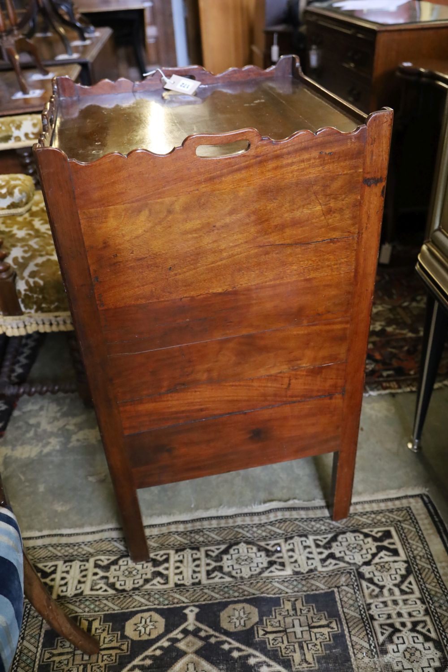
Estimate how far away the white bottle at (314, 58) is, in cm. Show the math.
Endpoints: (314, 44), (313, 69)
Real size ≈ 13.7 cm
Apparent size = √((314 - 313)² + (69 - 44)²) = 25 px
Focal length ≈ 580 px
Distance = focal length × real size / apparent size = 580 × 13.7 / 25 = 317.8 cm
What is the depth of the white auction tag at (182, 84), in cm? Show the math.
Endpoints: (164, 79), (198, 88)
Real size ≈ 10.0 cm
Apparent size = √((198 - 164)² + (88 - 79)²) = 35 px
Distance = focal length × real size / apparent size = 580 × 10.0 / 35 = 165.7 cm
